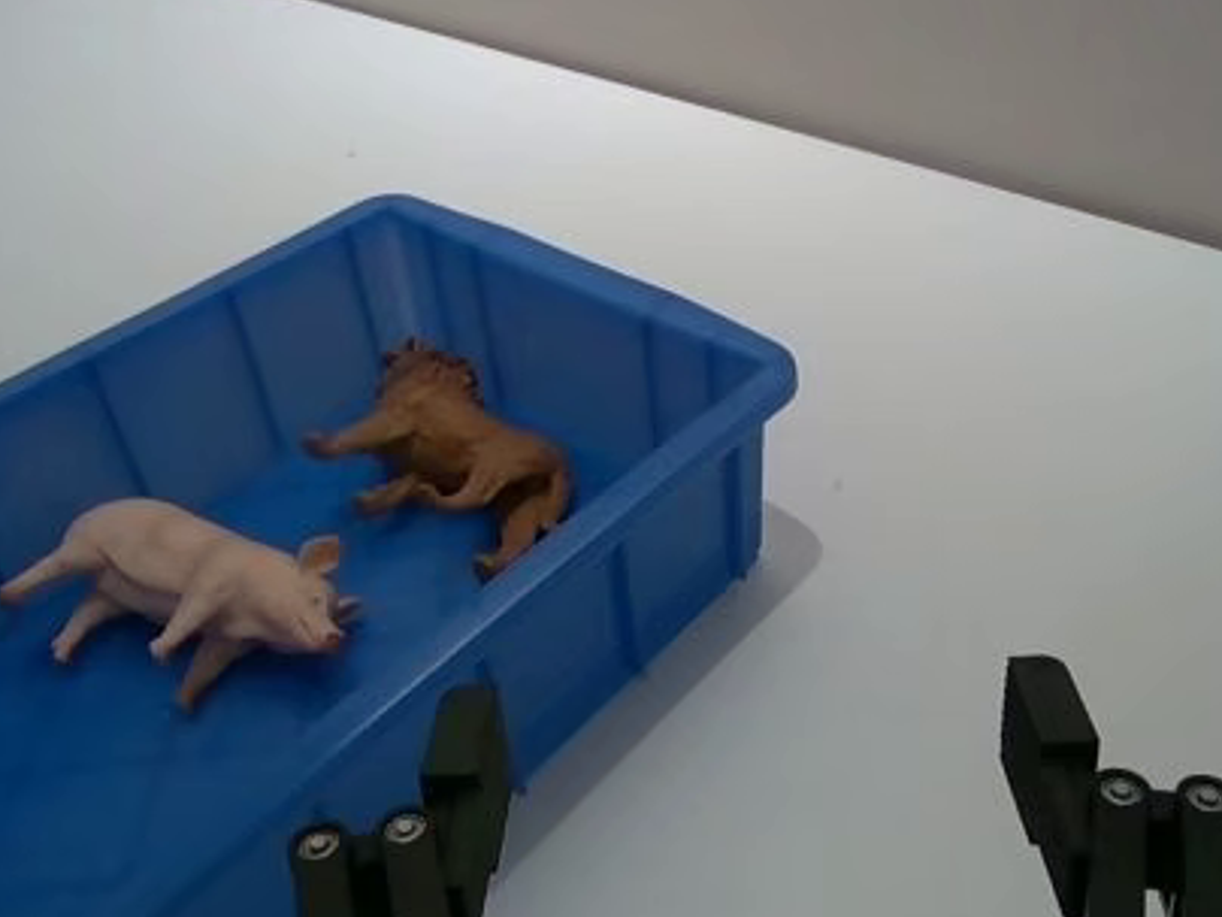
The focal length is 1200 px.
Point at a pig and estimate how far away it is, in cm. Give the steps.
Pixel: (164, 564)
Endpoints: (22, 574), (342, 640)
Apparent size = sqrt((342 - 22)^2 + (640 - 574)^2) = 327 px
True size ≈ 9.4 cm
Depth = focal length * true size / apparent size = 1200 * 9.4 / 327 = 34.5 cm
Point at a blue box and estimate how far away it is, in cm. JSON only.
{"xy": [22, 867], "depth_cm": 29.0}
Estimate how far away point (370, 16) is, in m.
0.763
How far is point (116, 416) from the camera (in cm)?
35.3
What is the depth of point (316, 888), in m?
0.139
